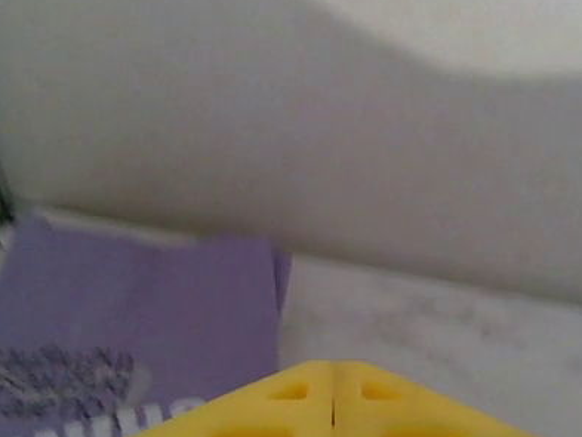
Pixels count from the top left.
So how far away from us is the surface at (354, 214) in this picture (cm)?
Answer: I'd say 57.7 cm.
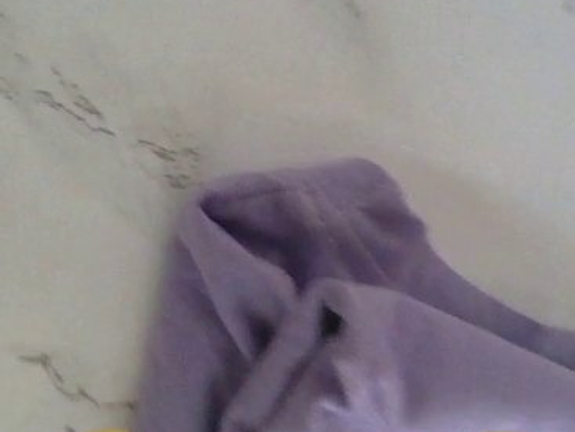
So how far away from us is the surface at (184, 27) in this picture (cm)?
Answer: I'd say 12.7 cm.
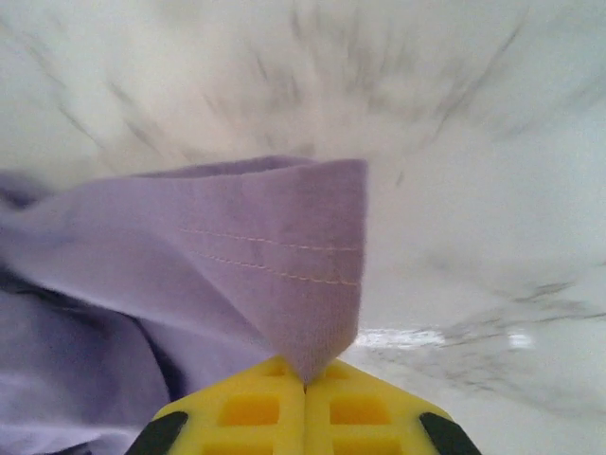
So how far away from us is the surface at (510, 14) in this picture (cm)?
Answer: I'd say 14.7 cm.
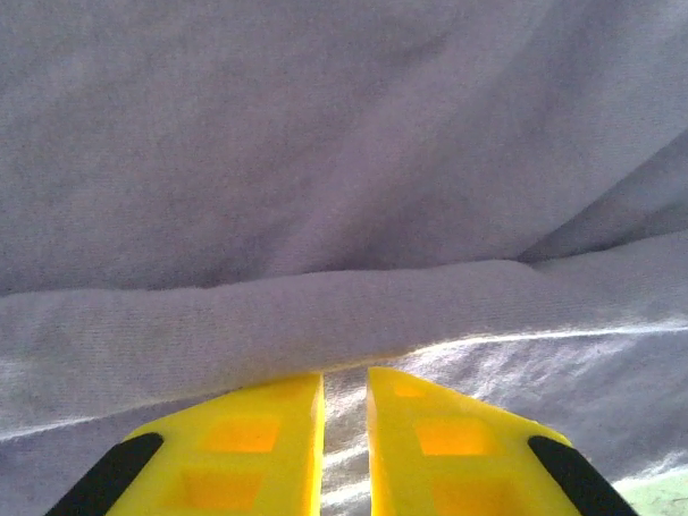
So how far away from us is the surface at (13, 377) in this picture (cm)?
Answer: I'd say 7.8 cm.
